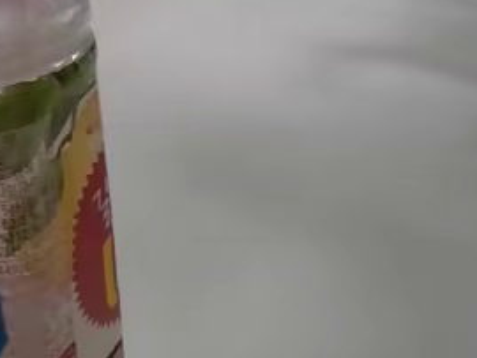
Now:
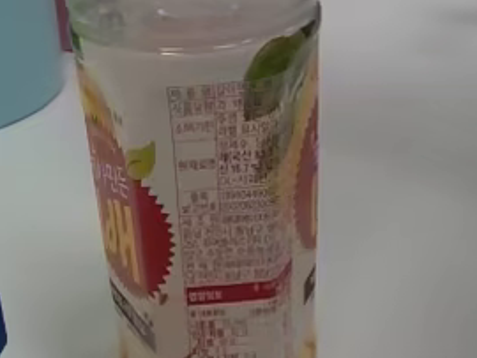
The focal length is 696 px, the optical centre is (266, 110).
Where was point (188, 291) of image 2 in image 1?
out of view
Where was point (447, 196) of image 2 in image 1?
[306, 243]
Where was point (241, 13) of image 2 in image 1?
out of view
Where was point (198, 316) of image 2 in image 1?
out of view
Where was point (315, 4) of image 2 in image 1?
[77, 43]
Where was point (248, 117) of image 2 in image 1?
out of view
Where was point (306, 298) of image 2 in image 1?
out of view
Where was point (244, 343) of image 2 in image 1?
out of view
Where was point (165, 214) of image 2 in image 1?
out of view
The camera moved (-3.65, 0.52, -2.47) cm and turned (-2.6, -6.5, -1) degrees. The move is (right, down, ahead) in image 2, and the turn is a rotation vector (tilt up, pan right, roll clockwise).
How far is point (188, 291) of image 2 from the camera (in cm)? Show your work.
In image 1: out of view, so can't triangulate
Depth by eye ≈ 19.6 cm
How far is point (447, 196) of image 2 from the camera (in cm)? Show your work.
In image 1: (306, 243)
Lens distortion: small
Without the rotation = (306, 243) rotated by (2.6, 6.5, 1) degrees = (383, 213)
Shift in x = 383 − 447 = -64 px
Pixels from centre = 383 − 266 = 117 px
Depth = (focal length × move right − pixels from centre × move ahead) ÷ shift = (696 × (-3.65) − 117 × (-2.47)) ÷ (-64) = (-2540.4 − (-288.99)) ÷ (-64) = -2251.41 ÷ (-64) = 35.2 cm
